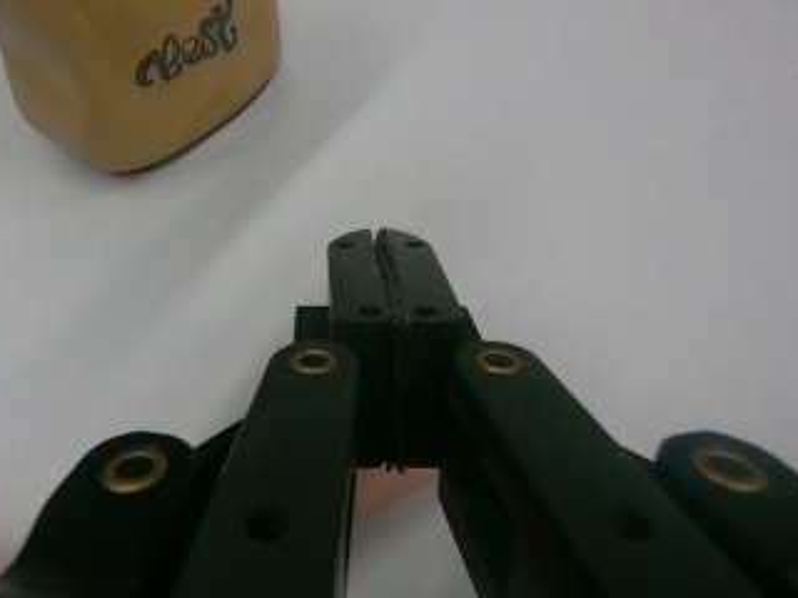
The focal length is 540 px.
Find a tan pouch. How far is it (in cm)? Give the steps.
Position in the image: (135, 71)
Edge pixels: (11, 85), (260, 85)
Size in the image = 260 − 11 = 249 px
Real size ≈ 7.0 cm
Depth = focal length × real size ÷ size in the image = 540 × 7.0 ÷ 249 = 15.2 cm
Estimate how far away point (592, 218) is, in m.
0.15
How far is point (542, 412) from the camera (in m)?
0.07
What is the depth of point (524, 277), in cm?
14.2
